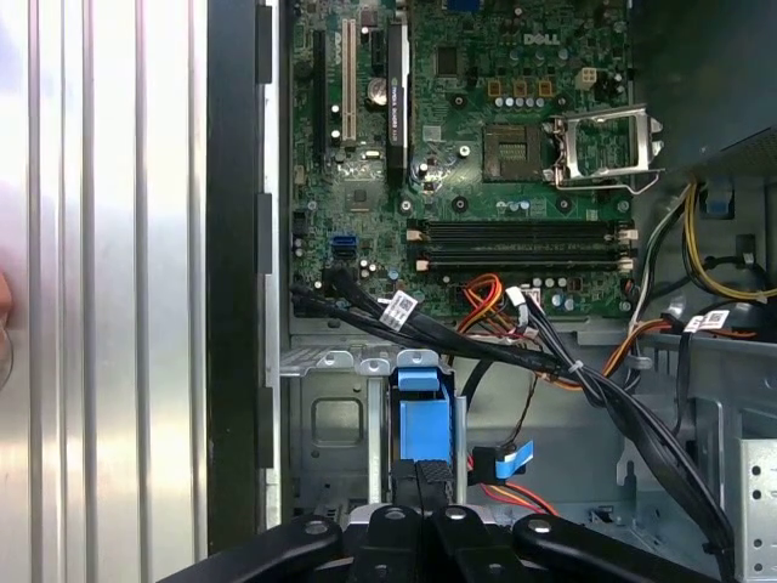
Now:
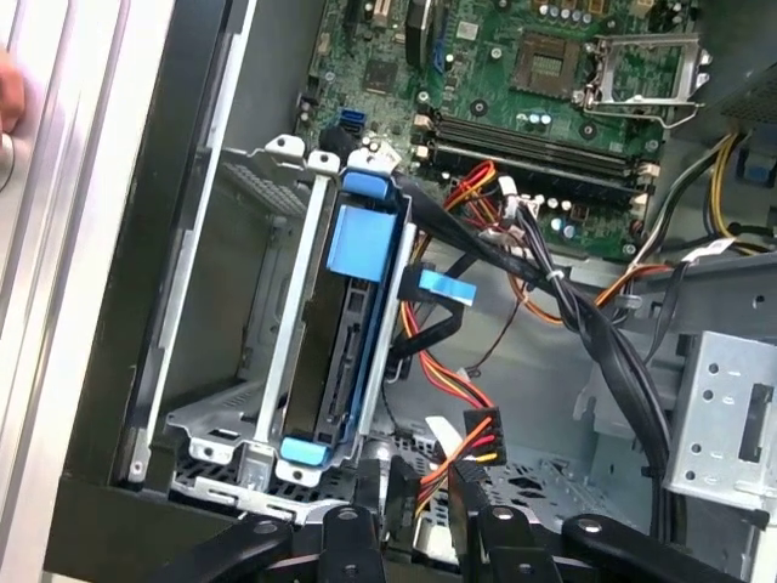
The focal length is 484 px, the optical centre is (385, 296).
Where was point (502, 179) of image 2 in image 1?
[509, 290]
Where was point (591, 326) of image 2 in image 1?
[622, 412]
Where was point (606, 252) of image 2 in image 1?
[605, 312]
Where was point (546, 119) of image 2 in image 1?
[525, 204]
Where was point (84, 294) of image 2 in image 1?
[117, 464]
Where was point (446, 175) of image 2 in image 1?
[446, 279]
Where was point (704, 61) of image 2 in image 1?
[656, 129]
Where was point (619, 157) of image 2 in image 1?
[597, 224]
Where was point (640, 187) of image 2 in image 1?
[624, 251]
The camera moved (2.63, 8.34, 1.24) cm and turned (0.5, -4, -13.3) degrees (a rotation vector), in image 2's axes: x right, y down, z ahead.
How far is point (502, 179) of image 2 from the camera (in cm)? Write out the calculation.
Match in image 1: (509, 290)
Lens distortion: small
Corrected for the turn = (509, 290) rotated by (-0.5, 4, 13.3) degrees = (543, 327)
Disparity in y = 327 - 179 = 148 px
Pixels from centre = 327 - 296 = 31 px
Depth = (focal length * move down - pixels from centre * move ahead) / disparity = (484 * 8.34 - 31 * 1.24) / 148 = (4036.56 - 38.44) / 148 = 3998.12 / 148 = 27.0 cm
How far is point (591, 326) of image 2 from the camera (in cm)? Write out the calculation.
Match in image 1: (622, 412)
Lens distortion: small
Corrected for the turn = (622, 412) rotated by (-0.5, 4, 13.3) degrees = (630, 478)
Disparity in y = 478 - 326 = 152 px
Pixels from centre = 478 - 296 = 182 px
Depth = (focal length * move down - pixels from centre * move ahead) / disparity = (484 * 8.34 - 182 * 1.24) / 152 = (4036.56 - 225.68) / 152 = 3810.88 / 152 = 25.1 cm
